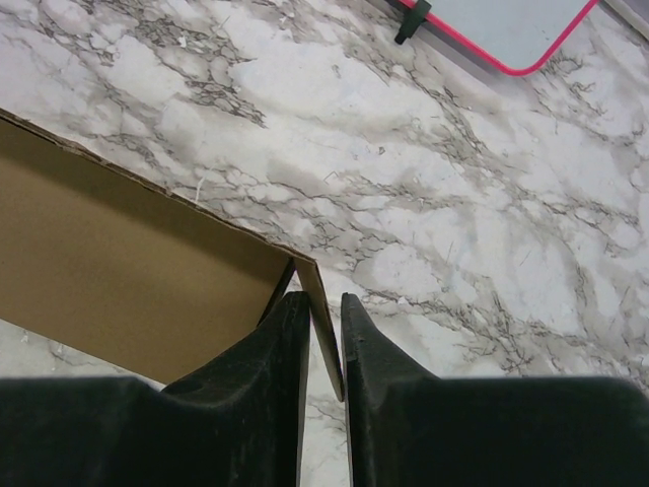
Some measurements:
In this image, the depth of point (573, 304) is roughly 0.43 m.
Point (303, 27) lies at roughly 0.38 m from the camera.
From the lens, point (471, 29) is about 0.38 m away.
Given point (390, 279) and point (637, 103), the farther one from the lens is point (637, 103).
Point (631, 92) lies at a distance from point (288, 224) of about 0.41 m.
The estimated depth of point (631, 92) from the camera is 0.47 m.
